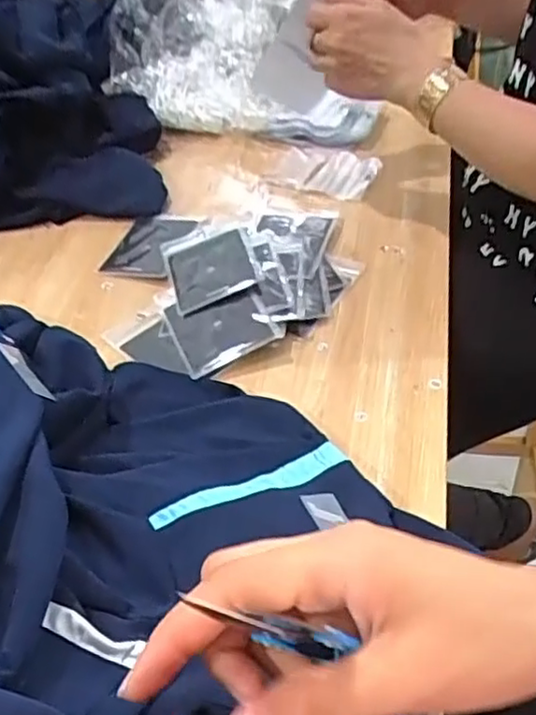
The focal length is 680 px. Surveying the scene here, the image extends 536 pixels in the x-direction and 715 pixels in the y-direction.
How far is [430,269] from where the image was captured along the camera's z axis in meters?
0.715

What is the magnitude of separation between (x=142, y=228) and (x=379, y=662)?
0.672 metres

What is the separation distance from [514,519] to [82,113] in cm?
73.0

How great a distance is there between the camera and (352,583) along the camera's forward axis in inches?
7.67

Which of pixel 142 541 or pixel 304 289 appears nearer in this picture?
pixel 142 541

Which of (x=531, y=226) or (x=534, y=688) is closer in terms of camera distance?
(x=534, y=688)

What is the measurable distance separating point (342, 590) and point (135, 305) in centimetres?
54.2

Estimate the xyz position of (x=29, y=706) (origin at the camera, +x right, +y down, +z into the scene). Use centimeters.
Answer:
(-8.9, 13.0, 23.5)

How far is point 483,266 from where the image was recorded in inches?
27.51

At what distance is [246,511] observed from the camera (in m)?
0.428

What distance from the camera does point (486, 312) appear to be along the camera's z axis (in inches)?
26.20

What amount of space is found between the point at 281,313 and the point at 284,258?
7.5 cm

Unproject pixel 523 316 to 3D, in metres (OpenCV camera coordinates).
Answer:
(0.239, -0.035, 0.657)

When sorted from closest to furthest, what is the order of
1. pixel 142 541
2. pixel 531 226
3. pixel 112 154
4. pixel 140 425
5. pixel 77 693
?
1. pixel 77 693
2. pixel 142 541
3. pixel 140 425
4. pixel 531 226
5. pixel 112 154

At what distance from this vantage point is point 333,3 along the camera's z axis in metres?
0.709

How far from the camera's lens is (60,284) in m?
0.738

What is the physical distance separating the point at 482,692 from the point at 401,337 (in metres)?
0.466

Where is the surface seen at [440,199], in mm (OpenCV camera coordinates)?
(193, -172, 806)

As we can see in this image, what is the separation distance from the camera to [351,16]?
691 mm

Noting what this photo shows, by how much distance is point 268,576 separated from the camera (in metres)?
0.197

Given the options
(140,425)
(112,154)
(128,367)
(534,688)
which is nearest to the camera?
(534,688)

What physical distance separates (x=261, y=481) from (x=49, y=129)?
56.2 centimetres

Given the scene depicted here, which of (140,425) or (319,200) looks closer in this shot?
(140,425)
